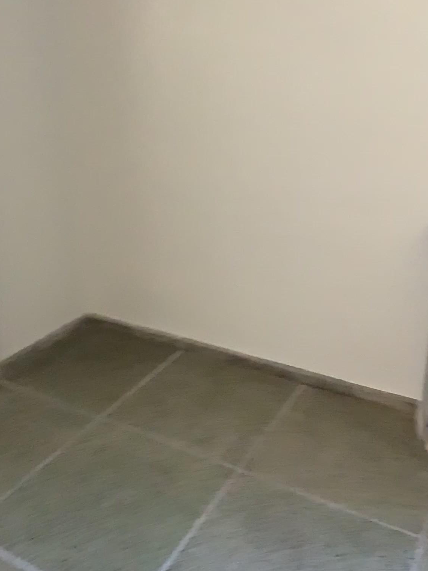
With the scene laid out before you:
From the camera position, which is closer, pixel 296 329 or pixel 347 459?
pixel 347 459

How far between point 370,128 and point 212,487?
148 centimetres

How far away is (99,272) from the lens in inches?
128

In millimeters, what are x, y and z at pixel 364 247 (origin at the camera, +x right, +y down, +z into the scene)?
(624, -159, 2488)

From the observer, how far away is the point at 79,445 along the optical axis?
2.43 m

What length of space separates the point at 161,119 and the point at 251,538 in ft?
5.86

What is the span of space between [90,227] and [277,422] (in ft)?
4.64

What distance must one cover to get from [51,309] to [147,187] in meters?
0.90

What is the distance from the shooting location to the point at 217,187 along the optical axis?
8.93ft

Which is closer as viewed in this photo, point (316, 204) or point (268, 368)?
point (316, 204)

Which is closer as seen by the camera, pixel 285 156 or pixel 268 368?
pixel 285 156

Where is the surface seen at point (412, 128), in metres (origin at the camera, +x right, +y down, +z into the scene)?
(0.74, -0.59, 2.23)

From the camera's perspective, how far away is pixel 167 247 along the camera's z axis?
9.75 feet

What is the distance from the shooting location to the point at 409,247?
2.39 m

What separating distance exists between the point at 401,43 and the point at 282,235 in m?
0.91

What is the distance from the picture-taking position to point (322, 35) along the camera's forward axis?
226cm

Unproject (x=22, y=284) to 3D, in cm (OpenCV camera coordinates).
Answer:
(-97, -1, 304)

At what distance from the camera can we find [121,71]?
108 inches

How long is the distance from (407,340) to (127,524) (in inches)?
52.6

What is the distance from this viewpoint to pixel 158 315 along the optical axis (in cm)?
315

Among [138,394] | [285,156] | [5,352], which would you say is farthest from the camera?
[5,352]

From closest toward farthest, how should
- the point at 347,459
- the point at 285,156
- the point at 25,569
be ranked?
the point at 25,569
the point at 347,459
the point at 285,156

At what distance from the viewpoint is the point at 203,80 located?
256cm
